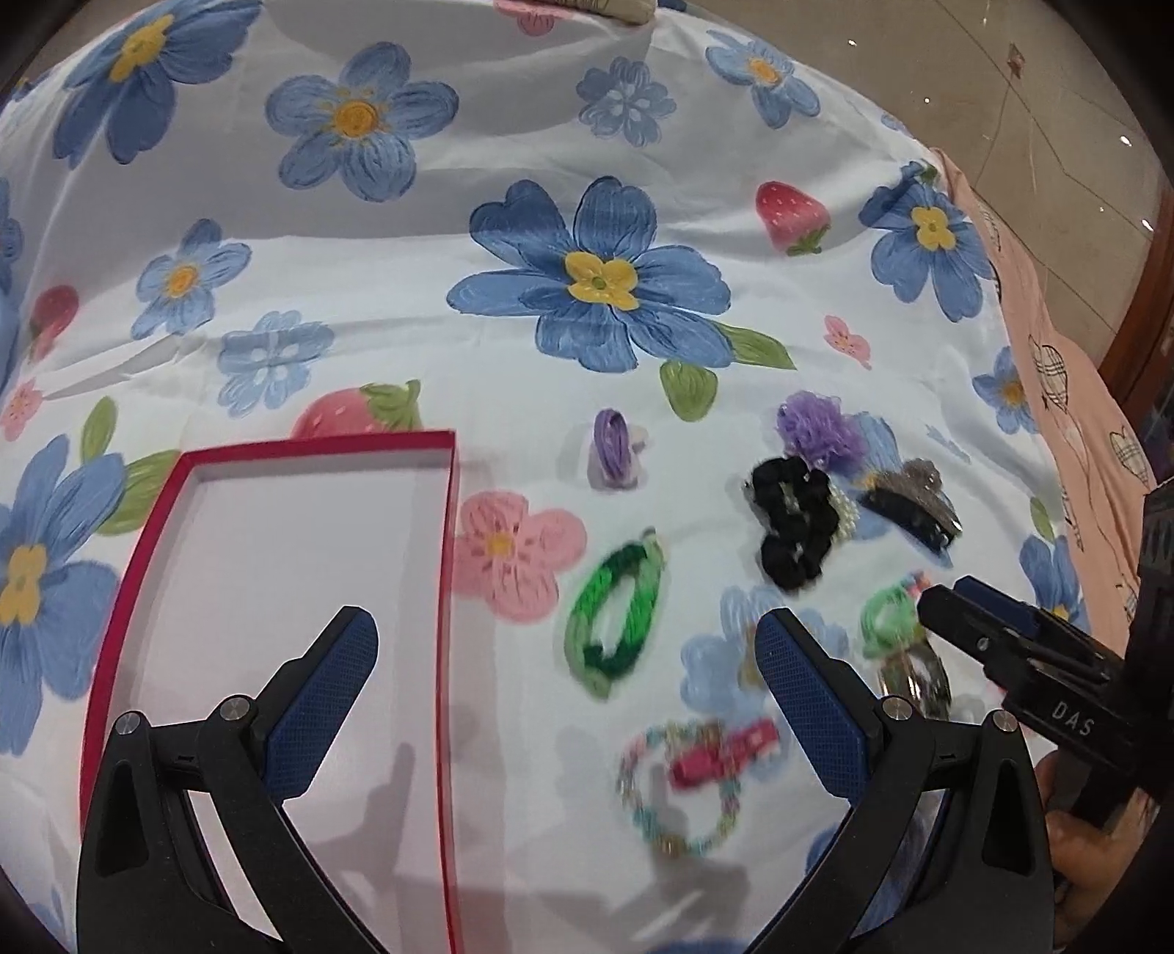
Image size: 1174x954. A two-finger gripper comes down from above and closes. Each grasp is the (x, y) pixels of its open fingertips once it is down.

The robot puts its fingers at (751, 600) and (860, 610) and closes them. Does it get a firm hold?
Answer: No

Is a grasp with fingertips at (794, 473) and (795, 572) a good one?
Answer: No

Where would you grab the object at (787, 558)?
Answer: [[744, 514], [845, 529]]

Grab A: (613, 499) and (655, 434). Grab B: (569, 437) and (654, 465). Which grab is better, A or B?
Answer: B

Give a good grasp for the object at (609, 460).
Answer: [[575, 456], [645, 452]]

